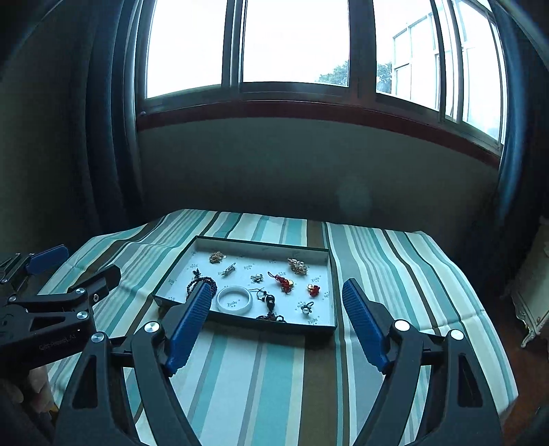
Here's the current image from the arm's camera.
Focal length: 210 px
Would you say the point at (106, 294) is behind the point at (425, 271), depth-wise, from the camera's view? True or false?
Answer: false
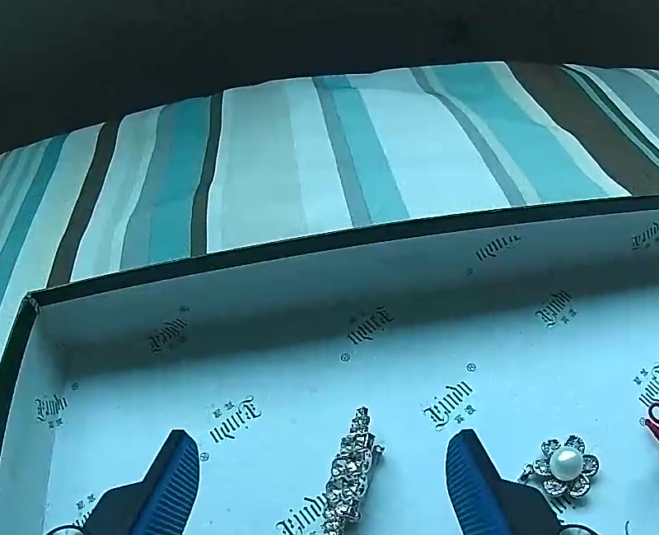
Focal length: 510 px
Would you say the point at (656, 248) is behind the point at (109, 178), depth-wise, from the camera's view? True or false?
Answer: false
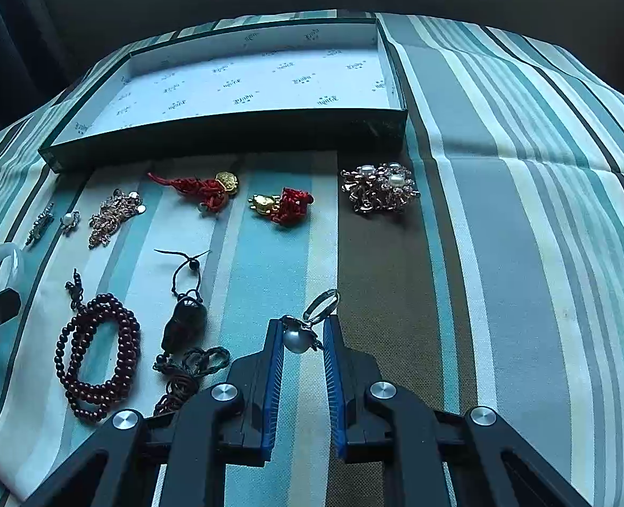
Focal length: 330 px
Would you say the point at (198, 49) is behind the point at (38, 205), depth-wise, from the camera's view? True or false?
Answer: true
